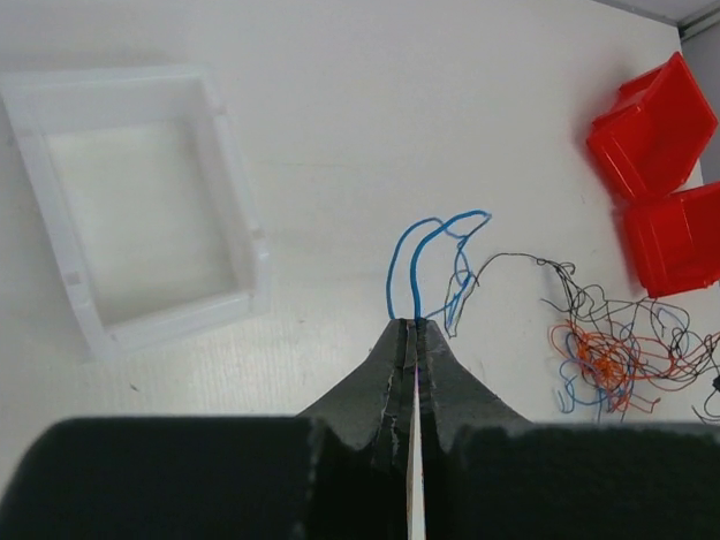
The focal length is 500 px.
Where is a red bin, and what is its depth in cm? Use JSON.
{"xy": [689, 237], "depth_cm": 72.5}
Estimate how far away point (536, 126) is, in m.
0.61
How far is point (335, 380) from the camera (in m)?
0.45
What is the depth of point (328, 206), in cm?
46.6
